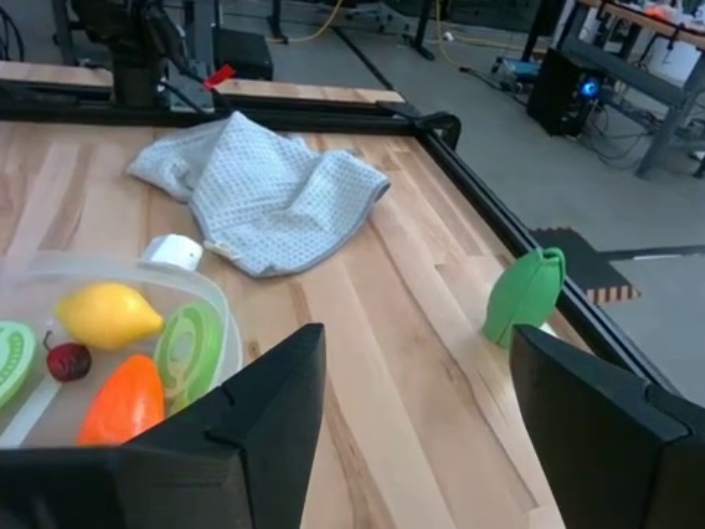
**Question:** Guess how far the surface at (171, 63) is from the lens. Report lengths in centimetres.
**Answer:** 62.1

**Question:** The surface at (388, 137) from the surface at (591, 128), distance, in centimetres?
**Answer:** 342.5

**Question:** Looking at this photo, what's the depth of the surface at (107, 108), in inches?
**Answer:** 22.7

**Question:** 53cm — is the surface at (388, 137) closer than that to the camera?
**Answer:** no

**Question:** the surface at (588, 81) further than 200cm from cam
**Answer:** yes

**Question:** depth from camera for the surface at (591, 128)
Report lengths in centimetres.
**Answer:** 351.0

